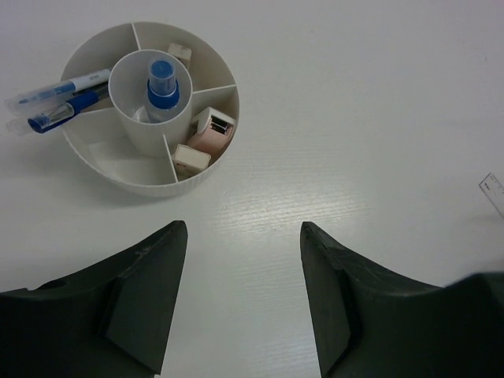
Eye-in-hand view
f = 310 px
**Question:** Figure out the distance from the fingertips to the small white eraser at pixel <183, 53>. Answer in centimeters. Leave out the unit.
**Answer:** 20.6

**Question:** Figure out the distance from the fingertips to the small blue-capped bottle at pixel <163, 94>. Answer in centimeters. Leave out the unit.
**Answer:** 12.5

